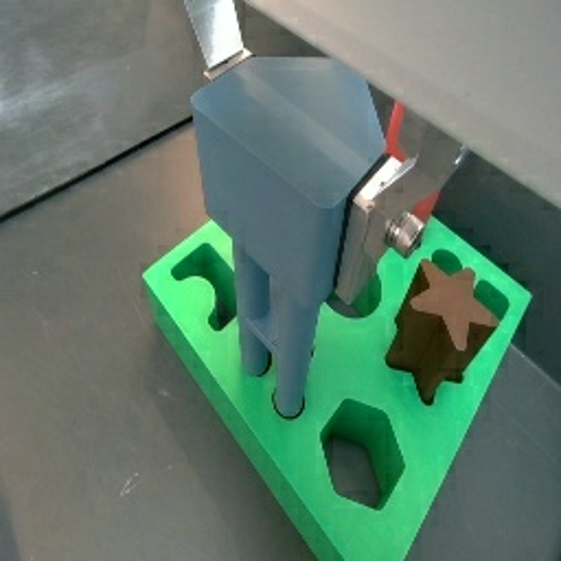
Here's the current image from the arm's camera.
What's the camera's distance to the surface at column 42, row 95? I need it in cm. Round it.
About 37 centimeters from the camera.
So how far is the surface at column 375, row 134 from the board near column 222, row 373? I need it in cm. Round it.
~16 centimeters
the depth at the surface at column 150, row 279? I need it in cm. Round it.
The camera is 27 centimeters from the surface at column 150, row 279.
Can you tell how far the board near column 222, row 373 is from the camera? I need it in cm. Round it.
Estimated at 23 centimeters.
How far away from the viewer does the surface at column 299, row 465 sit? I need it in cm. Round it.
Roughly 21 centimeters.
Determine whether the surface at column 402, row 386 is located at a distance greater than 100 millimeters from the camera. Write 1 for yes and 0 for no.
1
